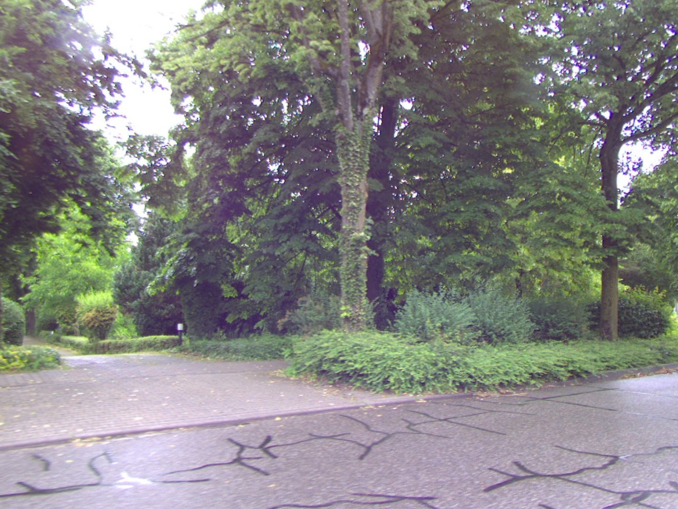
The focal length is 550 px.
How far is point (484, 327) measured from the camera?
11698mm

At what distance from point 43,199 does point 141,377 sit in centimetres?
562

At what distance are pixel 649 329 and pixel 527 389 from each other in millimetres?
8385

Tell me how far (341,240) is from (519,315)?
4.30 metres

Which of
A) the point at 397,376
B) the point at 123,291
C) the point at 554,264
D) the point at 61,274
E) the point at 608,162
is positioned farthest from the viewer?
the point at 61,274

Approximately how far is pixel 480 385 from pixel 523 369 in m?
1.14

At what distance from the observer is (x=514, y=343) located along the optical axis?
11.2 meters

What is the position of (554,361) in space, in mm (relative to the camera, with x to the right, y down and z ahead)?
(4203, 2035, 11136)

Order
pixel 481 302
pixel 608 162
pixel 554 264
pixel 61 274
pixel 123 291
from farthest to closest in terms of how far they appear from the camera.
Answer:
pixel 61 274 > pixel 554 264 > pixel 123 291 > pixel 608 162 > pixel 481 302

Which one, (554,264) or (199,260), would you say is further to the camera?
(554,264)

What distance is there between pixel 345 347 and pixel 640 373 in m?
7.03

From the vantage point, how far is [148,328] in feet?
76.5

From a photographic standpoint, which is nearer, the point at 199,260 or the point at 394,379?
the point at 394,379

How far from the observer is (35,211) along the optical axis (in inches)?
483

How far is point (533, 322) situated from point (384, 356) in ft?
17.7

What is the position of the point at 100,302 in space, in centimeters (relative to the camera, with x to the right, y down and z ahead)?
(-1205, 231, 2686)

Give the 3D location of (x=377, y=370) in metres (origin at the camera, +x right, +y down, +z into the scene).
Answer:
(0.63, 1.89, 9.38)

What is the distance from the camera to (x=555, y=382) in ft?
34.5

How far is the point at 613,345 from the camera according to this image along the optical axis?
41.9 feet

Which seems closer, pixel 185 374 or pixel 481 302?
pixel 185 374

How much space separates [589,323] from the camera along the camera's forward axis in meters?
16.3

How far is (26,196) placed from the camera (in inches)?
478

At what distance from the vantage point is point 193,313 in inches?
649
